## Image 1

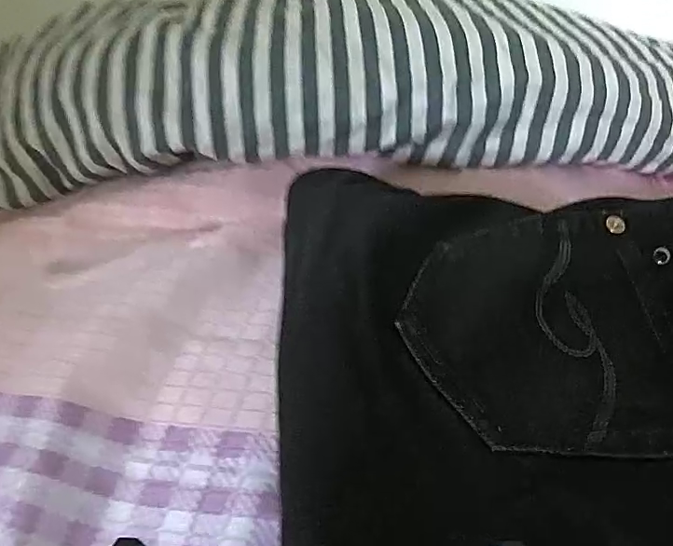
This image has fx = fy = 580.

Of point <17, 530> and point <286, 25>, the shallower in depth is point <17, 530>.
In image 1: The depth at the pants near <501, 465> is 181 millimetres.
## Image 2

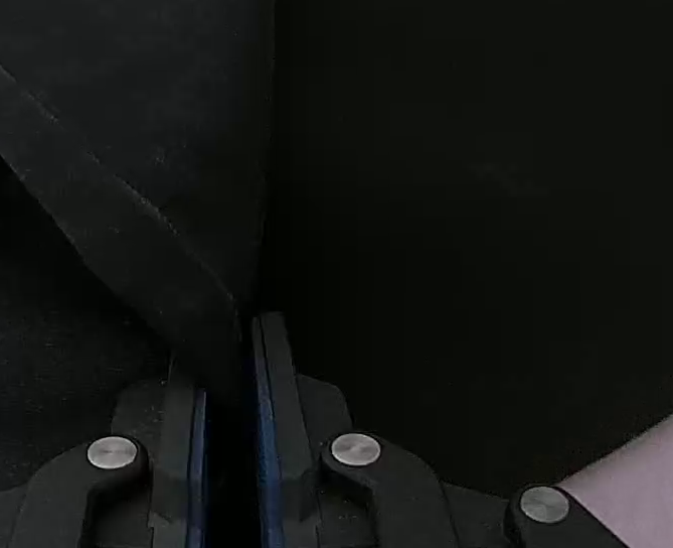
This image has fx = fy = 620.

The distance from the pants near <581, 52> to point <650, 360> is 78 millimetres.
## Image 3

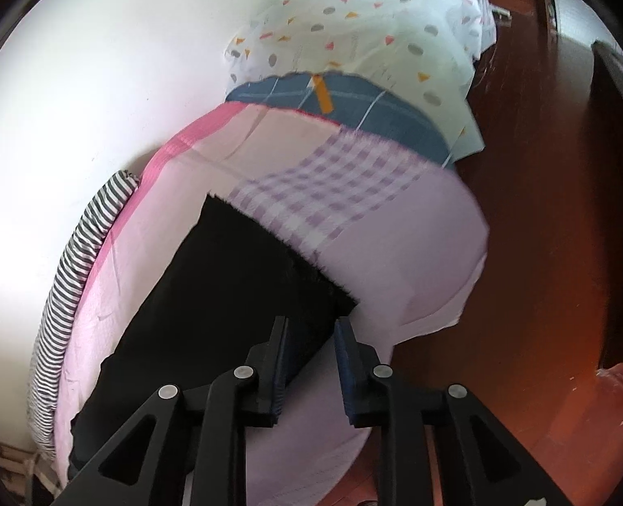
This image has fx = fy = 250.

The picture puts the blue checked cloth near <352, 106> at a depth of 312 millimetres.
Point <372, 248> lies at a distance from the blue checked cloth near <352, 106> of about 254 millimetres.
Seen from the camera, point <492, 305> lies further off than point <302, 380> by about 379 millimetres.
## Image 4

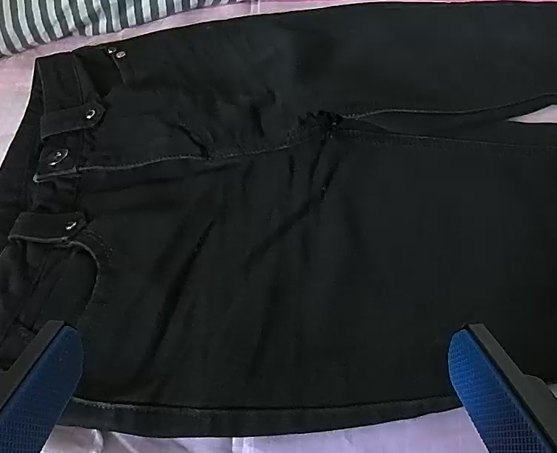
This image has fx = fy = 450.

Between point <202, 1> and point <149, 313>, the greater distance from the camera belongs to point <202, 1>.
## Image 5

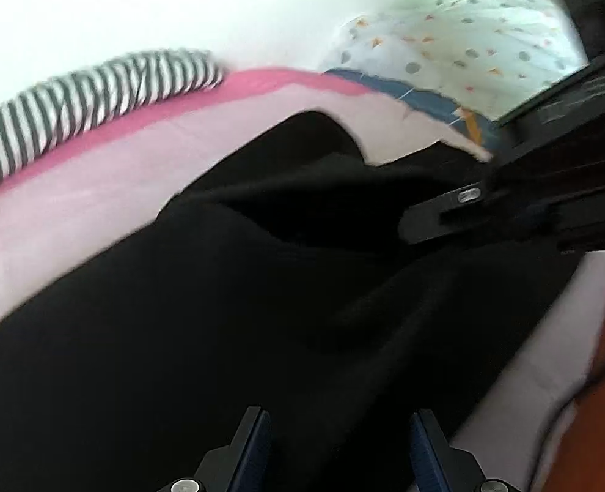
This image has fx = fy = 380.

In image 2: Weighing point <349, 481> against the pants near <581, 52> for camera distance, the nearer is point <349, 481>.
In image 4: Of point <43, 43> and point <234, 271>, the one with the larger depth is point <43, 43>.
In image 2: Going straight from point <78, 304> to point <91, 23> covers 71 millimetres.
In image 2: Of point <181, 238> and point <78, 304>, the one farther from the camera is point <78, 304>.
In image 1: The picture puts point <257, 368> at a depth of 265 millimetres.
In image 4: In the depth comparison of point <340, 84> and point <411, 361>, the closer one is point <411, 361>.
